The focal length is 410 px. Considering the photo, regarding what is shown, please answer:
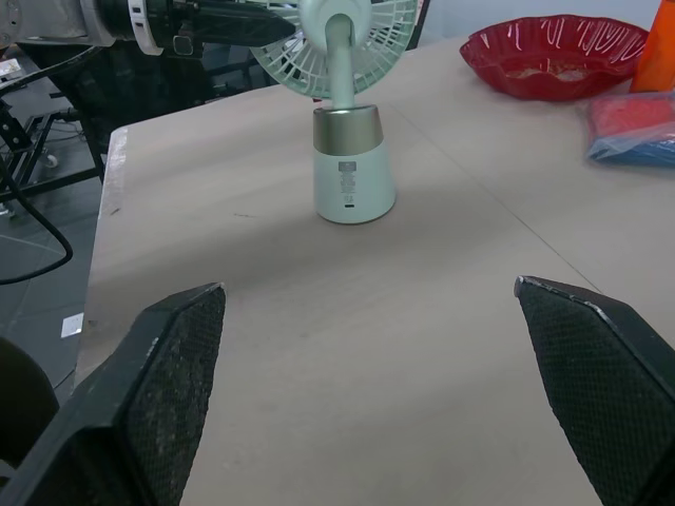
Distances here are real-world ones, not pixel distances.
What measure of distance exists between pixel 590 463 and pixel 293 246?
321 mm

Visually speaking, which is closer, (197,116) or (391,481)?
(391,481)

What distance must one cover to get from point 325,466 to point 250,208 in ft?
0.893

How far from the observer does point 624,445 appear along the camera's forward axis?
65mm

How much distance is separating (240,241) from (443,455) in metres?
0.255

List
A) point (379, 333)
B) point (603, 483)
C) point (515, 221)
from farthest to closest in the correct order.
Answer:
point (515, 221) → point (379, 333) → point (603, 483)

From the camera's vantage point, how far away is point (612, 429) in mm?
68

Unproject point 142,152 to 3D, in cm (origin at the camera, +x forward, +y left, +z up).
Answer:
(57.0, 27.3, 14.3)

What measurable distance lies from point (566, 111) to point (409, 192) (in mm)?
247

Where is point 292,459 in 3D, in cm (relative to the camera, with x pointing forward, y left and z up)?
(24.3, 2.8, -12.0)

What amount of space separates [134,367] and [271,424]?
217 mm

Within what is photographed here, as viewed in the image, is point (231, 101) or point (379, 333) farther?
point (231, 101)

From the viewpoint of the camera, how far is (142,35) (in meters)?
0.303

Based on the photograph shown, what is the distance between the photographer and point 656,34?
1.432ft

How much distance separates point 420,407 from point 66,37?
0.348m

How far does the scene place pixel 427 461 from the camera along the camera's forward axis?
23.1 centimetres

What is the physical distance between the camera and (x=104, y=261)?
40.4 cm

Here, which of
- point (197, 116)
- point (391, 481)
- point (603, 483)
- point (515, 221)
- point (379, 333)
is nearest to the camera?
point (603, 483)

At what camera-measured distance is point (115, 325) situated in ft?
1.116

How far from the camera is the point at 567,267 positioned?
320 mm

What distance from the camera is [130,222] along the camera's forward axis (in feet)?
1.468

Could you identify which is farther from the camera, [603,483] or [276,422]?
[276,422]

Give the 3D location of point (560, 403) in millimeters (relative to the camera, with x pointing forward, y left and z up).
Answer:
(82, -44, -29)
